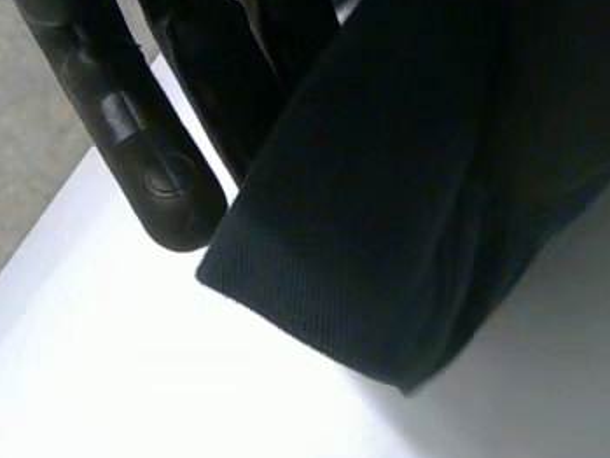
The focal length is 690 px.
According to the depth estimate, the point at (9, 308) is 593 millimeters from the camera.
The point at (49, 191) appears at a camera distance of 663 millimeters.
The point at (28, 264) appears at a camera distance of 612 millimeters.
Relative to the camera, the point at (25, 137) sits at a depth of 642 millimeters.
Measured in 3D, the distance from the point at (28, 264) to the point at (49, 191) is 83 millimeters.
